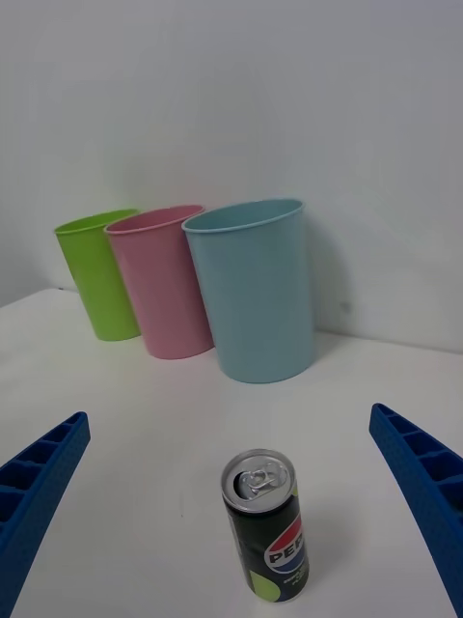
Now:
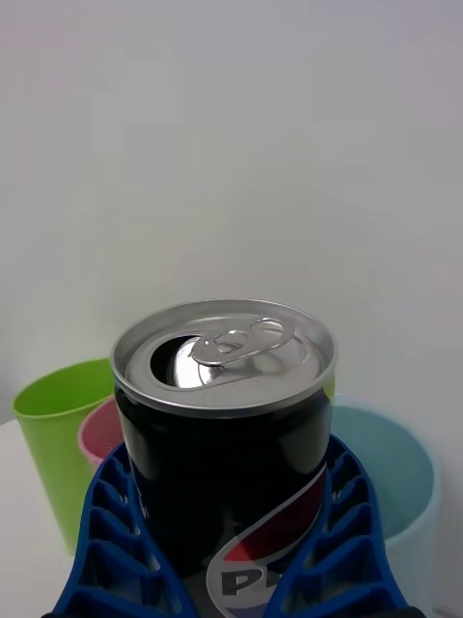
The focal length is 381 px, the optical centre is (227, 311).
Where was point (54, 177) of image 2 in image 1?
[66, 64]
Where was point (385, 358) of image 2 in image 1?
[290, 162]
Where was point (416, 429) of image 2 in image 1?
[309, 207]
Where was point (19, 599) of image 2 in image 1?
[71, 356]
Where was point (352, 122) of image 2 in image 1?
[263, 2]
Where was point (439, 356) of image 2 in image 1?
[317, 154]
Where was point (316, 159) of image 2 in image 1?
[244, 31]
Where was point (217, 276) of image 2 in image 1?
[189, 125]
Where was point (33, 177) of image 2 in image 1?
[48, 66]
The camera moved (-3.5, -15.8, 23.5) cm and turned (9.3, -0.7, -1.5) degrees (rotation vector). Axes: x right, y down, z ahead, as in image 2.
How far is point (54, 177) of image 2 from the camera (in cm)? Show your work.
Match in image 1: (66, 64)
Lens distortion: too large to triangulate
Depth: about 53.1 cm
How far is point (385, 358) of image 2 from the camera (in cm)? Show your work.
Match in image 1: (290, 162)
Lens distortion: small
With the camera's turn undone = (290, 162) rotated by (-9.3, 0.7, 1.5) degrees = (295, 231)
Disparity in y = 231 - 358 = -127 px
Pixels from centre = 231 - 311 = -80 px
Depth = (focal length * move down - pixels from centre * move ahead) / disparity = (381 * (-15.8) - (-80) * 23.5) / (-127) = (-6019.8 - (-1880)) / (-127) = -4139.8 / (-127) = 32.6 cm
